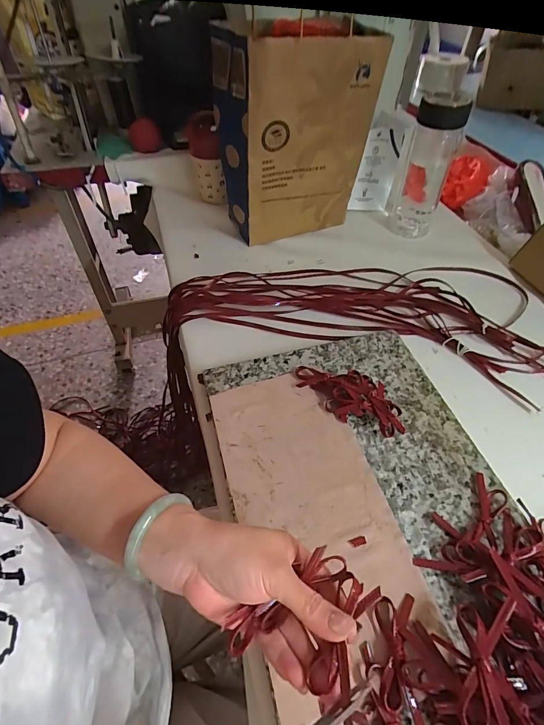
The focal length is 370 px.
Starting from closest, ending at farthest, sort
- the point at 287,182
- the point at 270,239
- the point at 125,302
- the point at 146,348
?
the point at 287,182 < the point at 270,239 < the point at 125,302 < the point at 146,348

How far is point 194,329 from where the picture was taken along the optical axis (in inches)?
22.54

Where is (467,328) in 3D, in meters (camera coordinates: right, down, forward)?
(0.295, -0.051, 0.556)

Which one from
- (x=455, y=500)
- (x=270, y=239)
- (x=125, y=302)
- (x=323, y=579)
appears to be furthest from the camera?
(x=125, y=302)

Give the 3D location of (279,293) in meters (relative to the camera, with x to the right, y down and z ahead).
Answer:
(0.013, -0.115, 0.614)

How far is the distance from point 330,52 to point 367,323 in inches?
15.70

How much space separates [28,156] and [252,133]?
20.02 inches

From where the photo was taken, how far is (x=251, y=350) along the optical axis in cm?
56.6

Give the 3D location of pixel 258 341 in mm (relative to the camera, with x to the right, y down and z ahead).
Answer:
(-20, -32, 563)

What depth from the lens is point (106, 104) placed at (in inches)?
34.80

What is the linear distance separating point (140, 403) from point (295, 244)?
0.892m

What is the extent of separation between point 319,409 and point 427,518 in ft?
0.524

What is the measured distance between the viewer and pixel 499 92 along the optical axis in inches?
42.41

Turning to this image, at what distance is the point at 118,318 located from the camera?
1.323 metres

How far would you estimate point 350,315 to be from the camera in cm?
58.0

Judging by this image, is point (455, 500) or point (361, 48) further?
point (361, 48)

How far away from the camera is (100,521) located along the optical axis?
0.305m

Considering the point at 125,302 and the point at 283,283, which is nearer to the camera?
the point at 283,283

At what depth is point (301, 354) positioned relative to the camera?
0.504 m

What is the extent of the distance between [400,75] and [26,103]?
989 millimetres

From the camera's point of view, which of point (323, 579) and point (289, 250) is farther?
point (289, 250)

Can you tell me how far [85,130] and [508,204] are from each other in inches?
38.03

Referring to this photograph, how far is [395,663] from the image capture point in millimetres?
285
